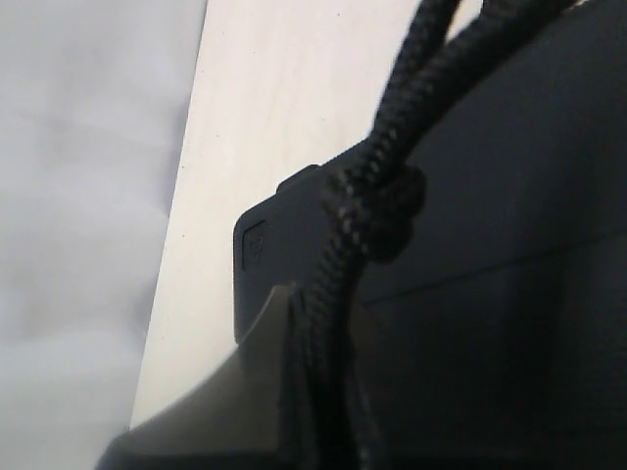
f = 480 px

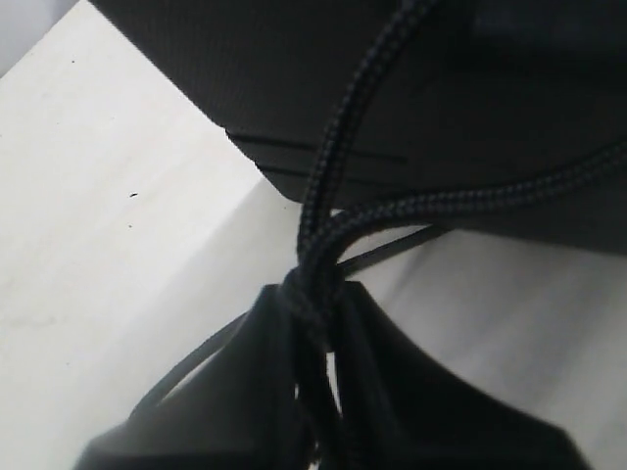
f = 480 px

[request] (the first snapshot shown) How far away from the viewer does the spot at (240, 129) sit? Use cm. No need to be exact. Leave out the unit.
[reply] 40
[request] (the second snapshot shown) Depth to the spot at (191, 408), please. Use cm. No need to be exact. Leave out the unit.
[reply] 6
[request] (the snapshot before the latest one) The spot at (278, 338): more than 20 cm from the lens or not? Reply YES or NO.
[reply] NO
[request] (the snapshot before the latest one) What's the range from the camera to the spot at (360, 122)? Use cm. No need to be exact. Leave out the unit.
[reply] 27
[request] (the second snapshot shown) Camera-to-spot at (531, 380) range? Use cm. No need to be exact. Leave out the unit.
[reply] 24
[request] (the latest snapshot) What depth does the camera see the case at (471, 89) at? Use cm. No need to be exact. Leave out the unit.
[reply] 12
